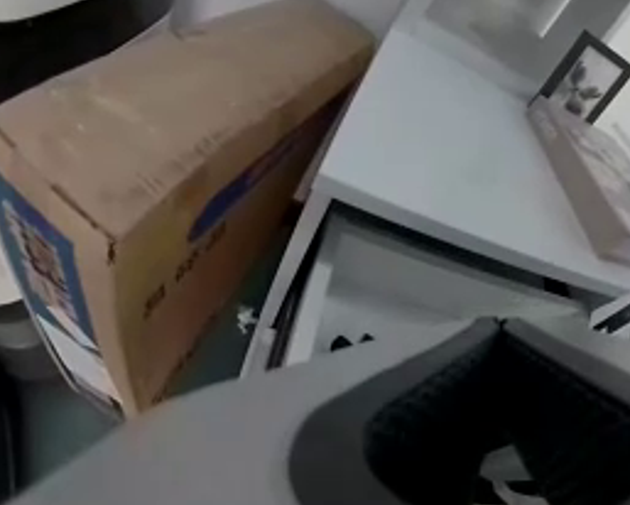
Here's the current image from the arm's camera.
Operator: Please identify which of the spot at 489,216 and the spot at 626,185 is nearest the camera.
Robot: The nearer one is the spot at 489,216.
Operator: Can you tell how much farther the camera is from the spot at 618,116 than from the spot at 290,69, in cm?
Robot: Looks like 18.7 centimetres.
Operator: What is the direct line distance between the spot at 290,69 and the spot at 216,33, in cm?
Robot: Straight line: 10.3 centimetres.
